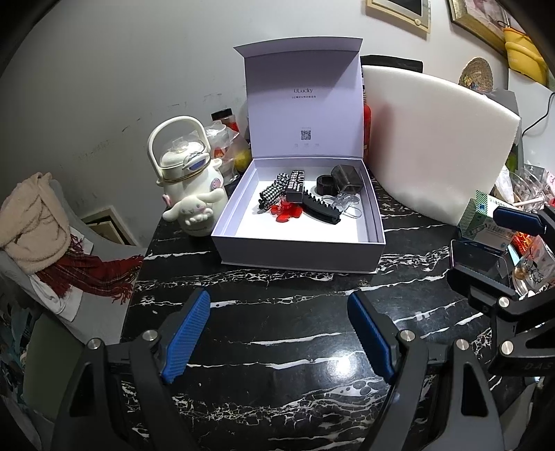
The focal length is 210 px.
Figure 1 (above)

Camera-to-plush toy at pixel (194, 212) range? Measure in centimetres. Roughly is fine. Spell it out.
Twenty-nine centimetres
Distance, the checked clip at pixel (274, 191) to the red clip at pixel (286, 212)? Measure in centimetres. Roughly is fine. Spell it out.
Four centimetres
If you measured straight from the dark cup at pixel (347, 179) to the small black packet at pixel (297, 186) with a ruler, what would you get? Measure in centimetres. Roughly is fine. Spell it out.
Nine centimetres
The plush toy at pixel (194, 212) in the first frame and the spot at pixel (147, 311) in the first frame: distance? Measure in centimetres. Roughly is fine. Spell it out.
Seventeen centimetres
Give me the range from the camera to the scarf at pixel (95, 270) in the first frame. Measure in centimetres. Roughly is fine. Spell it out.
Fifty-nine centimetres
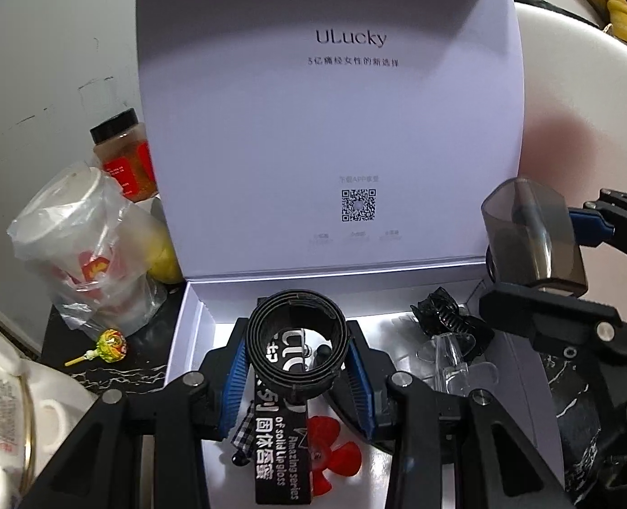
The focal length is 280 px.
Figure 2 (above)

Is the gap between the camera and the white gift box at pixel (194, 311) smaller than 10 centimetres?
Nope
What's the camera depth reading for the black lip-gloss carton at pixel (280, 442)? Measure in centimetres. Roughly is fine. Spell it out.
Eleven centimetres
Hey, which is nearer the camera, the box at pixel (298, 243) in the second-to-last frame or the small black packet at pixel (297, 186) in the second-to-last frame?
The box
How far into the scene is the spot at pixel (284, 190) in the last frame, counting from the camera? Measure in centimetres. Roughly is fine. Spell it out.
Fourteen centimetres
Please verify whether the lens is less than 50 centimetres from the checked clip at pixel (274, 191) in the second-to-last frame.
Yep
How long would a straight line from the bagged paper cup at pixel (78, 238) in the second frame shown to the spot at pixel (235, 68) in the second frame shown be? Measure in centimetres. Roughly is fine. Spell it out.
Fourteen centimetres
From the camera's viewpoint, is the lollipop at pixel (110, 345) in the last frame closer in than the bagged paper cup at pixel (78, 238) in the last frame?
Nope
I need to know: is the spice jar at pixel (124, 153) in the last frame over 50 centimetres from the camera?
Nope
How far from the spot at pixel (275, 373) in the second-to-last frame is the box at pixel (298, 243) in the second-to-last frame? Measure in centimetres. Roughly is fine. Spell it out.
Fifteen centimetres
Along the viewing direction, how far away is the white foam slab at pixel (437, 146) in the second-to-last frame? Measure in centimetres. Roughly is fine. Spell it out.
Twenty-five centimetres
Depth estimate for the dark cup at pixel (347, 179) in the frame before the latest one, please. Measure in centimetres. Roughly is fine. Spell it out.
Thirty-four centimetres
